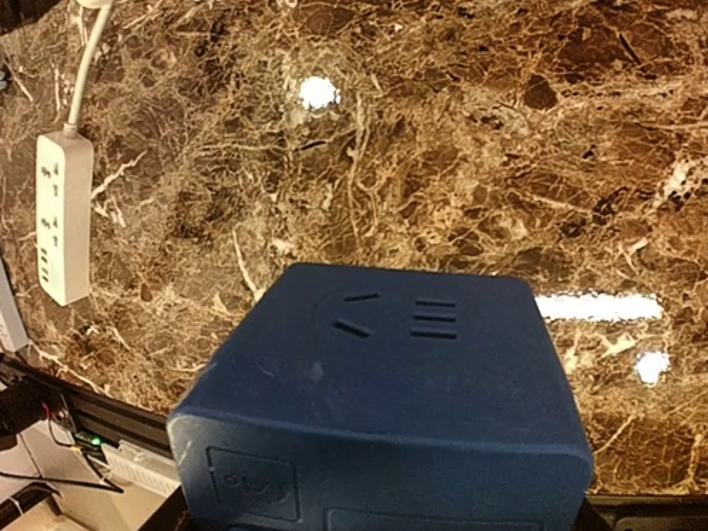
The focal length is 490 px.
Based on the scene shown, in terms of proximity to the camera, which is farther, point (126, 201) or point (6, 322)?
point (6, 322)

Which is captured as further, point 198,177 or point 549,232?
point 198,177

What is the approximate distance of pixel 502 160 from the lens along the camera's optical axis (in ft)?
0.747

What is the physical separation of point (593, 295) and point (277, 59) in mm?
217

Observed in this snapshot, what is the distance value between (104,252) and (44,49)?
20.1 centimetres

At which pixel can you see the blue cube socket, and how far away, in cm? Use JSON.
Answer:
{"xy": [386, 409], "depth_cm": 6.5}

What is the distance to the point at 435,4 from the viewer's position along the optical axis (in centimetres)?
21.5

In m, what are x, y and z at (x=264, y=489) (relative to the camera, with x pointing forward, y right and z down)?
(0.066, -0.013, 0.033)

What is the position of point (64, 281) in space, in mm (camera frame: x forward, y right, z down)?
(405, -271, 18)

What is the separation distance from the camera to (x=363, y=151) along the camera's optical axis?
25.9 cm

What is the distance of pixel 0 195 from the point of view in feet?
1.553

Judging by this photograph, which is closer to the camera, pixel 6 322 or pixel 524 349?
pixel 524 349

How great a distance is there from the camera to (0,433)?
490 millimetres

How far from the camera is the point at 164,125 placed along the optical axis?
0.317 m

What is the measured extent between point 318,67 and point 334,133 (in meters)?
0.038

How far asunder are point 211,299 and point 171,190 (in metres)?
0.085

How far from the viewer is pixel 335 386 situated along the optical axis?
70mm

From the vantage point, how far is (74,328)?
1.536 ft
